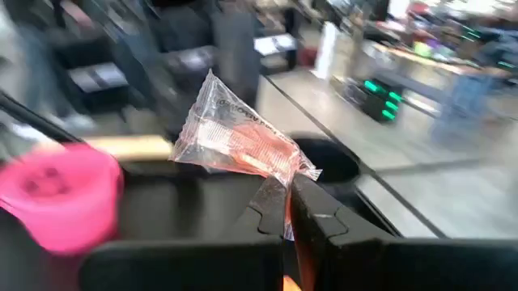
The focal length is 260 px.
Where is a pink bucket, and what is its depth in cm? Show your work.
Pixel: (60, 185)
Edges: (61, 151), (61, 253)
Size in pixels = 253 − 151 = 102 px
Real size ≈ 16.6 cm
Distance from the camera = focal length × real size ÷ size in pixels = 260 × 16.6 ÷ 102 = 42.3 cm
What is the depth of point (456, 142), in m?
3.052
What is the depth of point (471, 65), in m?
2.826
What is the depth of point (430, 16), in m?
3.588
